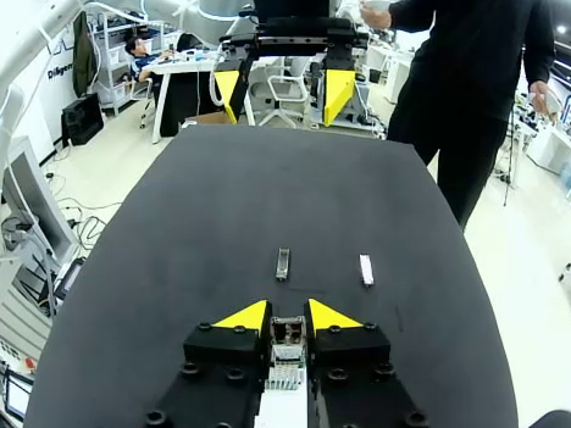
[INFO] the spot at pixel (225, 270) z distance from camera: 35.5 centimetres
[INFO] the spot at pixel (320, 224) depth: 42.7 centimetres
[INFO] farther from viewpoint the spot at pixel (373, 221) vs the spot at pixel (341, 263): the spot at pixel (373, 221)
